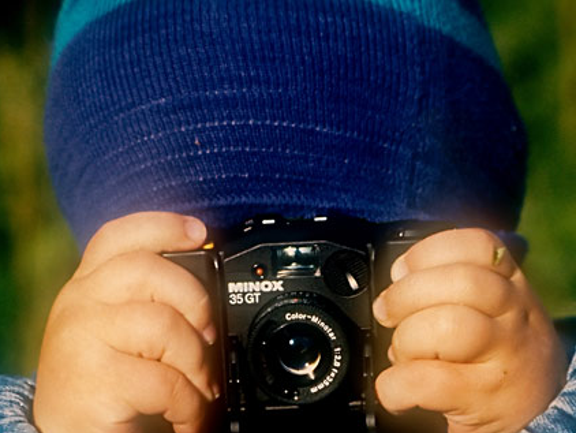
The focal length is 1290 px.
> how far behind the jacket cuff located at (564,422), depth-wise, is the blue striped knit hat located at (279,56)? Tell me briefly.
Estimated 2.2 inches.
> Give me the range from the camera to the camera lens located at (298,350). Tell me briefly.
About 14.9 inches from the camera.
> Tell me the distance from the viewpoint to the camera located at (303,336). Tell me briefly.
Roughly 14.8 inches from the viewpoint.
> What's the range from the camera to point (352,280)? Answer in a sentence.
It's 14.9 inches away.
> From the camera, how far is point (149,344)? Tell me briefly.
Somewhere near 14.2 inches.
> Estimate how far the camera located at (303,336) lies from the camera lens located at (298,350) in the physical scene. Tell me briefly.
Best guess: 0.2 inches.
